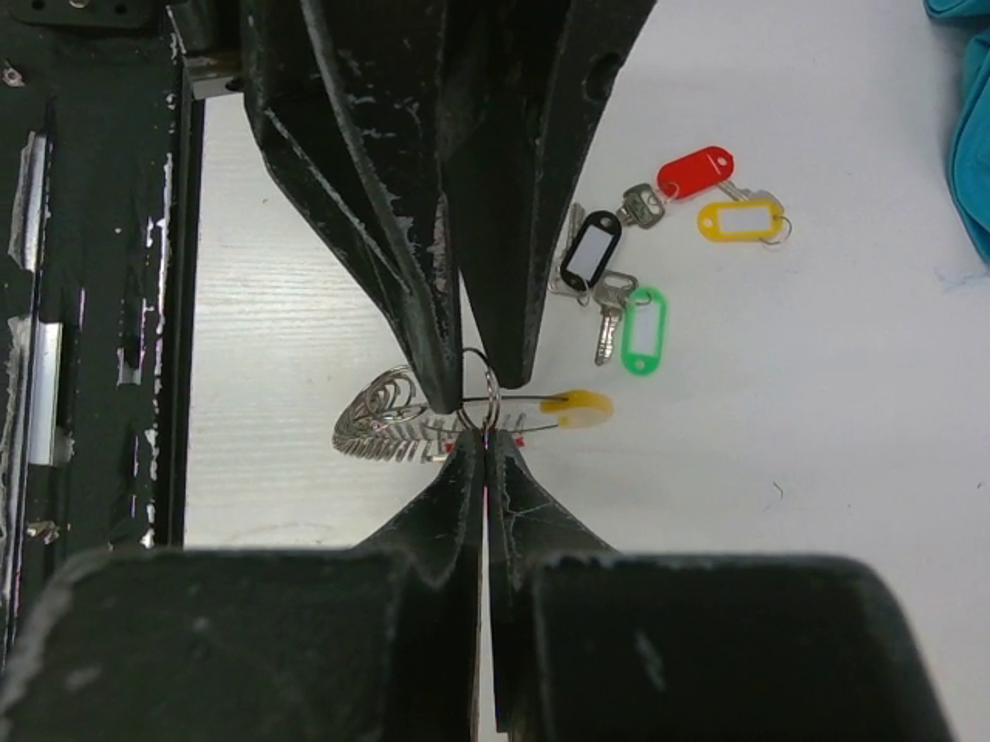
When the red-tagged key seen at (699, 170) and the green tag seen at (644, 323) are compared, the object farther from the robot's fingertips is the red-tagged key.
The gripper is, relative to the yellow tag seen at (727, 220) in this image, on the left.
